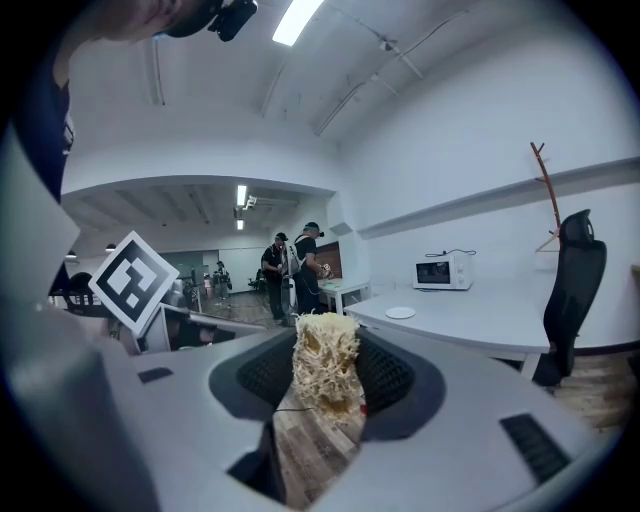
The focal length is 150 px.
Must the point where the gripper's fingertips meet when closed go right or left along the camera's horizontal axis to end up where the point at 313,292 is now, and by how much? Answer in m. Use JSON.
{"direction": "left", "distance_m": 0.122}

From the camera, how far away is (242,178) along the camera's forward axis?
1554 millimetres

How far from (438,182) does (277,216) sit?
5.466 meters

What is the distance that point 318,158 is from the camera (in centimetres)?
206.9

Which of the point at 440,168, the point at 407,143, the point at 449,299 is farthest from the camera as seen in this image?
the point at 407,143

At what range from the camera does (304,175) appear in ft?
6.353

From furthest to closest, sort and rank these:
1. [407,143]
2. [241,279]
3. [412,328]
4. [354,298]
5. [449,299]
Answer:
[241,279] > [354,298] > [407,143] > [449,299] > [412,328]

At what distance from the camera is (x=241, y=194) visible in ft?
10.392

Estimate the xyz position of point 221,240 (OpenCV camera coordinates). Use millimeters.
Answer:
(-4331, -626, 5599)

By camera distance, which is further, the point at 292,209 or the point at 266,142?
the point at 292,209

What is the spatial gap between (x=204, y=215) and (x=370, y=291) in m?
6.257

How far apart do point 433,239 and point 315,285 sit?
1.400 m

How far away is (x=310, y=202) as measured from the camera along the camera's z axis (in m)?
3.434

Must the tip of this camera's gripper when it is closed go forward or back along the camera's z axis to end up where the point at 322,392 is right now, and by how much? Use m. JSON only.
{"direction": "back", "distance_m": 0.019}

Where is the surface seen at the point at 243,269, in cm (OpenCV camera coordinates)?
(-337.5, 58.9, 581.2)

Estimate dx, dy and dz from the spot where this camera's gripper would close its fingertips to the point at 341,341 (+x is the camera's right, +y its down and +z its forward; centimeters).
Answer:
(1.9, 0.8, -0.8)

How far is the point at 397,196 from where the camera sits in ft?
5.069

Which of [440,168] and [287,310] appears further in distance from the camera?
[287,310]

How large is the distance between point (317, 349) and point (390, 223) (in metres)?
1.982

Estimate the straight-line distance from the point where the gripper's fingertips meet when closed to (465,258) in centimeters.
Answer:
115.5

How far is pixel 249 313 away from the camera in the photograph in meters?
3.366

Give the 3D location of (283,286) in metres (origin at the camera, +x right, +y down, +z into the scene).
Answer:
(-0.488, 0.370, 1.732)

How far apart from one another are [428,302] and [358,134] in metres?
2.401

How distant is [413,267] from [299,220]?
11.124 feet

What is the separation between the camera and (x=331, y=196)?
2319 millimetres

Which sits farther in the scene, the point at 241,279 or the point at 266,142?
the point at 241,279

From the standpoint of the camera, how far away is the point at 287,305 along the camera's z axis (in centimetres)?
170.6
